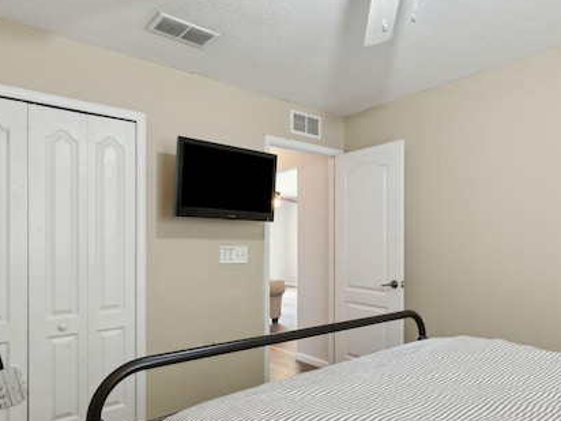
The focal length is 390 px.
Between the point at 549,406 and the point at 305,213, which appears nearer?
the point at 549,406

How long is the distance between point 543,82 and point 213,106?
2224 mm

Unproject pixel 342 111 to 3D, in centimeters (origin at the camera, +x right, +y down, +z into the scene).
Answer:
(57, -89, 362)

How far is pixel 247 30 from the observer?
7.62 feet

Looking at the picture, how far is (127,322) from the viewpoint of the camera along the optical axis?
2513 mm

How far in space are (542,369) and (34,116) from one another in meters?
2.76

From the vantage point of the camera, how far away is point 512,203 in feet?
8.31

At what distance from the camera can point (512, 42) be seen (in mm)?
2343

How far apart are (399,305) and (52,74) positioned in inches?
107

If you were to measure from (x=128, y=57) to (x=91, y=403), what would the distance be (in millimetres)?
2229

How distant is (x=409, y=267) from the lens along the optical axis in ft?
10.3

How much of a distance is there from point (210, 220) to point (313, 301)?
5.21 feet

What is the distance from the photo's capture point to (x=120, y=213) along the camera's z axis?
2550 mm

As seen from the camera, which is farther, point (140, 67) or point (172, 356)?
point (140, 67)

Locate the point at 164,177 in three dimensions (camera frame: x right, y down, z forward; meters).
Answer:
(-0.78, -0.21, 2.77)

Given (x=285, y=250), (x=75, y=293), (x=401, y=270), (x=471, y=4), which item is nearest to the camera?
(x=471, y=4)

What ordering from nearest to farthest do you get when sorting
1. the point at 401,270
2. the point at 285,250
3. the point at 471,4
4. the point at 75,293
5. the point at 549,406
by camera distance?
the point at 549,406, the point at 471,4, the point at 75,293, the point at 401,270, the point at 285,250

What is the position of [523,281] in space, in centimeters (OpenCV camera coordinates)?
(158, 46, 243)

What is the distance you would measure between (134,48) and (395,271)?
2.35 meters

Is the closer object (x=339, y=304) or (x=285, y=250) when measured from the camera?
(x=339, y=304)

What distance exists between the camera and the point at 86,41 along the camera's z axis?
8.27 feet

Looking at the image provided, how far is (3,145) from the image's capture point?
2230mm

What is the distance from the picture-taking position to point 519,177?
2.51 m
